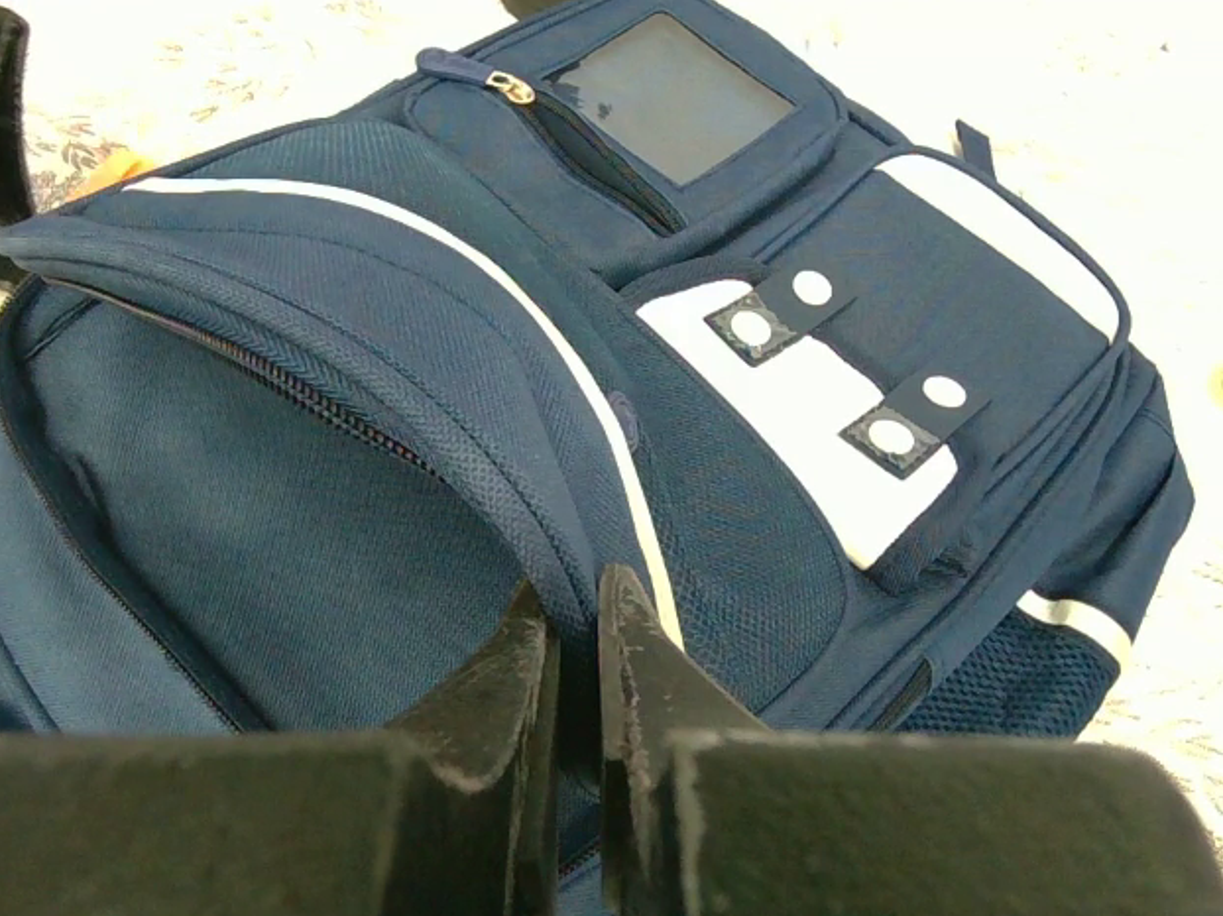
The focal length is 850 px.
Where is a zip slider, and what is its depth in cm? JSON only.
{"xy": [441, 65], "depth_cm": 32.2}
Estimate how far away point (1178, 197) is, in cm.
46.4
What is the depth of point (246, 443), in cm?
23.8
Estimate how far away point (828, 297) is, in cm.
30.6
